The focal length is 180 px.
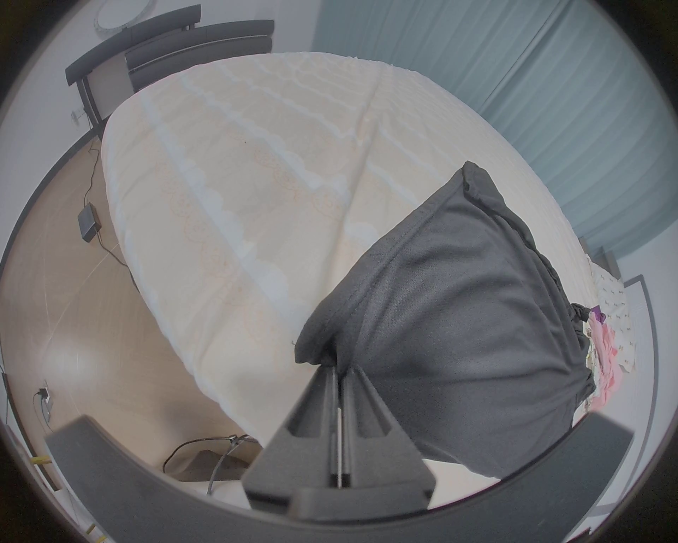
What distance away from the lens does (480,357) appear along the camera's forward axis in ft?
0.420

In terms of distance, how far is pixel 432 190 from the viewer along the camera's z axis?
0.178 meters

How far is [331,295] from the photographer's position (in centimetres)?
10.7

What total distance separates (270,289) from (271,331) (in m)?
0.023

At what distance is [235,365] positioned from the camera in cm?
8.6

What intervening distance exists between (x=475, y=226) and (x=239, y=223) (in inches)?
8.99

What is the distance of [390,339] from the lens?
0.367 ft

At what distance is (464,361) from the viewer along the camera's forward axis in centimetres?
12.3

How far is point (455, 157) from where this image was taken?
9.40 inches

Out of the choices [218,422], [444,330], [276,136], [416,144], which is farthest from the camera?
[416,144]

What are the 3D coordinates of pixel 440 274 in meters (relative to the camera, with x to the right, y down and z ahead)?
(0.081, 0.002, 0.135)

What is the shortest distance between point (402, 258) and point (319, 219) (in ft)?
0.216

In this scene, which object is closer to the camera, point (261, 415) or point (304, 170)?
point (261, 415)

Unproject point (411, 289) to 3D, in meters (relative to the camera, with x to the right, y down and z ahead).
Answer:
(0.052, 0.013, 0.125)

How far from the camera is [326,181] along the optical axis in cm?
13.8

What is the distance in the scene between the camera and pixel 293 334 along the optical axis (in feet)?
0.316

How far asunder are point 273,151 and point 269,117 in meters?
0.071

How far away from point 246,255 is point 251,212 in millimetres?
32

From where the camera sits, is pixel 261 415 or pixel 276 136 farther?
pixel 276 136

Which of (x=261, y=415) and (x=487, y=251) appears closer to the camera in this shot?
(x=261, y=415)

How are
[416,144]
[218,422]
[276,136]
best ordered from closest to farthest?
[218,422]
[276,136]
[416,144]

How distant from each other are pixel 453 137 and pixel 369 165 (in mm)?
291

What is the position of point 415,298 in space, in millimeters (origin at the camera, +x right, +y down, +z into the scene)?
(55, 19, 123)
